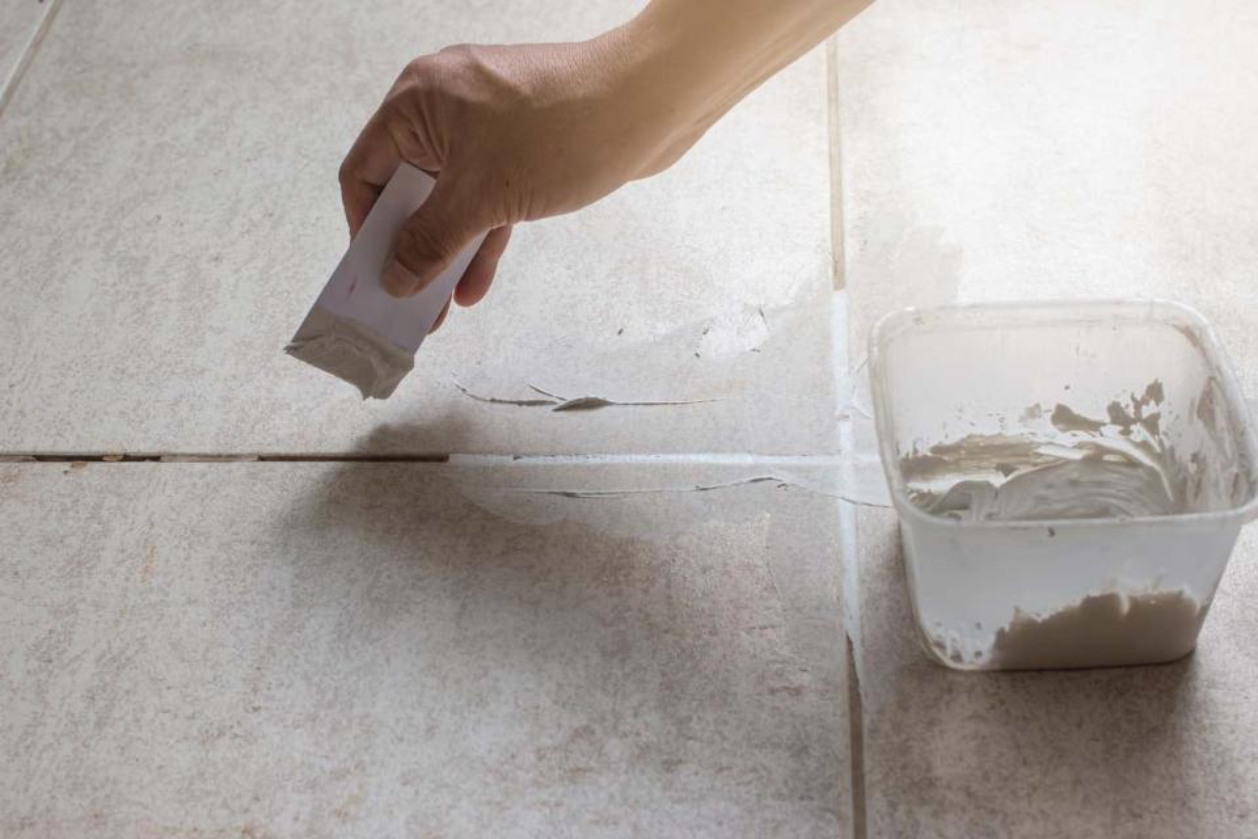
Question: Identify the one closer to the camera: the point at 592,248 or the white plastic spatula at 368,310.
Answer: The closer one is the white plastic spatula at 368,310.

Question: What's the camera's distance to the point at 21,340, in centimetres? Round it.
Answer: The point at 21,340 sits about 81 centimetres away.

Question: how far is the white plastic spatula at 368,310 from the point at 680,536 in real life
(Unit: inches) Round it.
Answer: ~6 inches

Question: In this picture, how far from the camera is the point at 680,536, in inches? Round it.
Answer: I'd say 28 inches.

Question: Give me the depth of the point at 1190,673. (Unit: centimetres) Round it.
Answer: Close to 65 centimetres.

